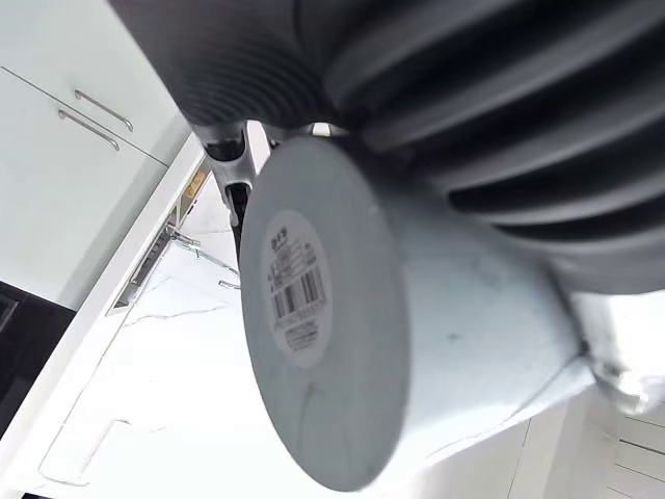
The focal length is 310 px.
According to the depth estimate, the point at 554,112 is 2 in from the camera.
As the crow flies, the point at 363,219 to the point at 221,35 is 2 in.
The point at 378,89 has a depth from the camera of 2 in.
